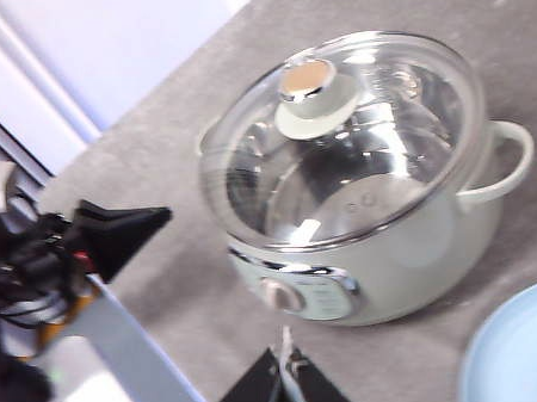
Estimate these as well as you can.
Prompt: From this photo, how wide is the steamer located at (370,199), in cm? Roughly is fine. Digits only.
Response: 24

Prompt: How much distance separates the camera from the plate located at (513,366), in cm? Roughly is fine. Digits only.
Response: 41

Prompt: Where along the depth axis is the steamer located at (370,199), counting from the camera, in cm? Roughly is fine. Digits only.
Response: 54

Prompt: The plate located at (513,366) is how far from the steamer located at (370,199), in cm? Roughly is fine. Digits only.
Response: 21

